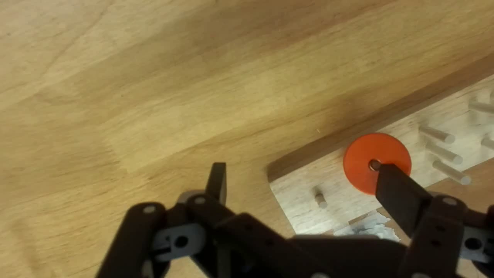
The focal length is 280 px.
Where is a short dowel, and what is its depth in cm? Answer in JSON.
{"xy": [457, 176], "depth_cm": 17.6}
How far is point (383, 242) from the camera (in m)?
0.09
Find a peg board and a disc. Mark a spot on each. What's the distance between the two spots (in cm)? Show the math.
Peg board: pixel (446, 115), depth ≈ 18.4 cm
Disc: pixel (374, 147), depth ≈ 16.6 cm
Gap across the image ≈ 5.8 cm
Depth gap = 18.4 − 16.6 = 1.8 cm
Straight-line distance = √(gap across the image² + depth gap²) = √(5.8² + 1.8²) = 6.1 cm
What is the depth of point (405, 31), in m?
0.18
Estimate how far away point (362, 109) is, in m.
0.20
